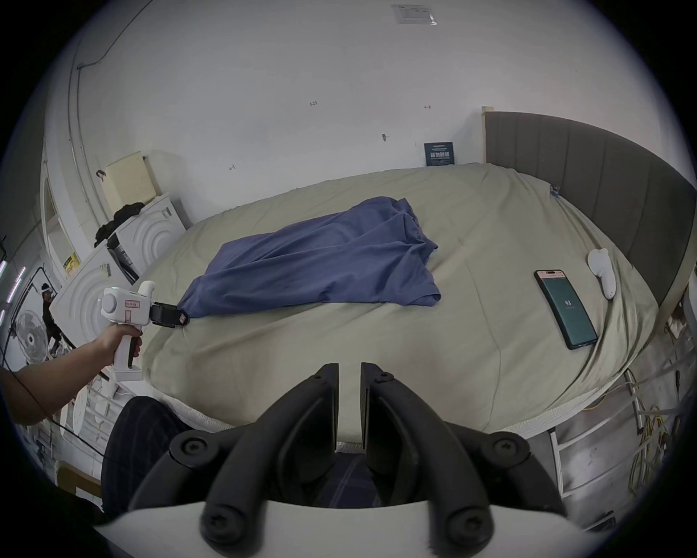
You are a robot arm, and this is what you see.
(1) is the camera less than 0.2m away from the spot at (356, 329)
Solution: No
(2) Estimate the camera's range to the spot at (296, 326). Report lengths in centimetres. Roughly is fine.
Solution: 32cm
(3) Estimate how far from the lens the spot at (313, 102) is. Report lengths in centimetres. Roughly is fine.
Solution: 85cm
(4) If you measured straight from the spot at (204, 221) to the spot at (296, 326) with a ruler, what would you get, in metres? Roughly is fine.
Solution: 1.31m
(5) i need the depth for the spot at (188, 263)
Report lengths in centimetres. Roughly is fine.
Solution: 65cm
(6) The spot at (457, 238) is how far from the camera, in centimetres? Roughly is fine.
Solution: 40cm
